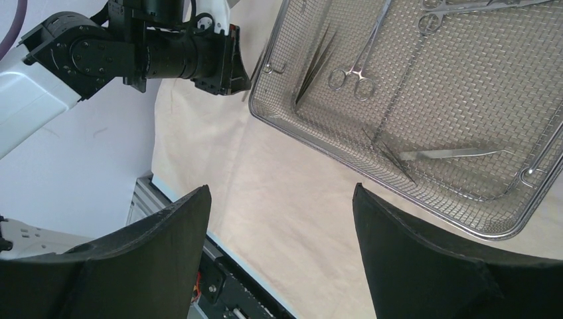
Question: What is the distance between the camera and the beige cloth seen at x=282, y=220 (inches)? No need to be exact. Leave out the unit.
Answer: 18

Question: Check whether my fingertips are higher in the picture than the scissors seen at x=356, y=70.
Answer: No.

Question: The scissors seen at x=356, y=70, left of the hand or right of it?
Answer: right

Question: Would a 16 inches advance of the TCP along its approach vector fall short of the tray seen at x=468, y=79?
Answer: No.

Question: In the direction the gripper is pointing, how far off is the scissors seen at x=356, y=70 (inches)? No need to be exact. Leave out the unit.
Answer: 10

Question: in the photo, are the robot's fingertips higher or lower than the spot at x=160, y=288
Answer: Higher.

